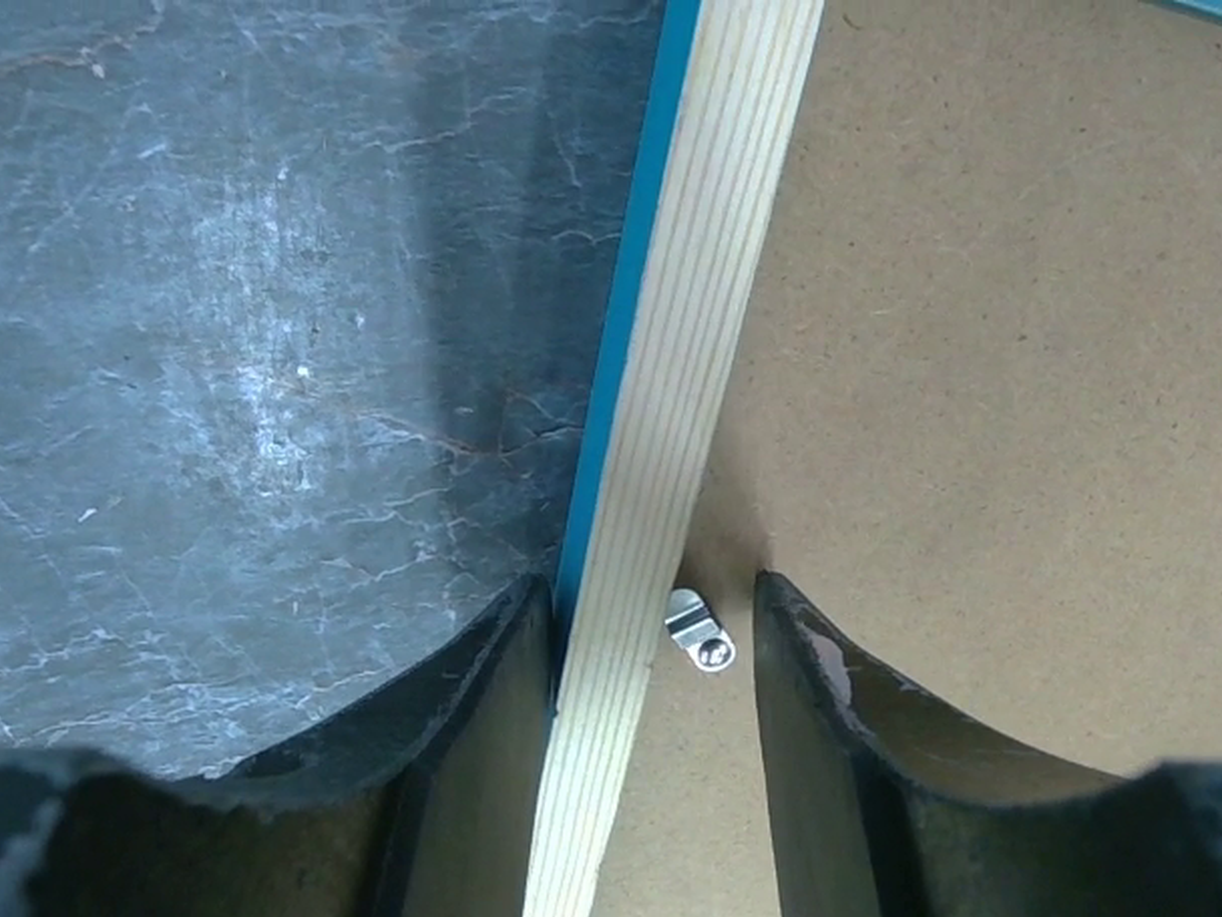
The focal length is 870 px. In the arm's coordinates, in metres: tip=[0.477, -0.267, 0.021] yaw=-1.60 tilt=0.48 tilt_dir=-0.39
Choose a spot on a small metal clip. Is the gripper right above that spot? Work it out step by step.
Small metal clip: at (698, 634)
Spot straight below the gripper: (649, 593)
Gap right in the image ≈ 0.009 m
Gap up in the image ≈ -0.011 m
Image right, in the arm's axes = (cos(yaw), sin(yaw)) = (cos(-1.60), sin(-1.60)) = (-0.029, -1.000)
Image up, in the arm's axes = (-sin(yaw), cos(yaw)) = (1.000, -0.029)
Move = gap right × image right + gap up × image up = 0.009 × (-0.029, -1.000) + (-0.011) × (1.000, -0.029) = (-0.011, -0.009) m
Goal = tip + move = (0.477, -0.267) + (-0.011, -0.009) = (0.466, -0.276) m
Length of the move = √((-0.011)² + (-0.009)²) = 0.014 m
Lined up (within 0.02 m)? 0.014 < 0.02, so yes
